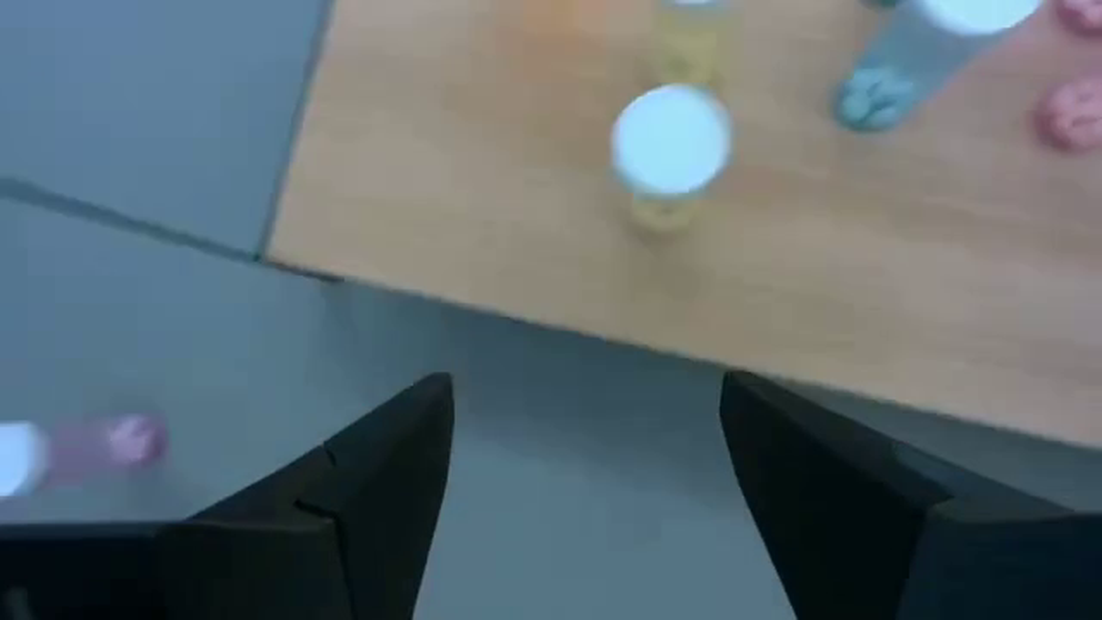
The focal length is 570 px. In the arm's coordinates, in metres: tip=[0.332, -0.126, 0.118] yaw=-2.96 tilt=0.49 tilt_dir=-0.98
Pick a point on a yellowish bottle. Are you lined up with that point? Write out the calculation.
Yellowish bottle: pixel (672, 147)
Spot straight below the gripper: (638, 379)
Gap right in the picture ≈ 0.015 m
Gap up in the picture ≈ 0.059 m
Picture right, in the arm's axes = (cos(yaw), sin(yaw)) = (cos(-2.96), sin(-2.96)) = (-0.984, -0.181)
Picture up, in the arm's axes = (-sin(yaw), cos(yaw)) = (0.181, -0.984)
Move = gap right · picture right + gap up · picture up = 0.015 · (-0.984, -0.181) + 0.059 · (0.181, -0.984) = (-0.004, -0.061) m
New position = tip + move = (0.332, -0.126) + (-0.004, -0.061) = (0.328, -0.187) m
Length of the move = √((-0.004)² + (-0.061)²) = 0.061 m
Lined up (within 0.02 m)? 0.061 ≥ 0.02, so no
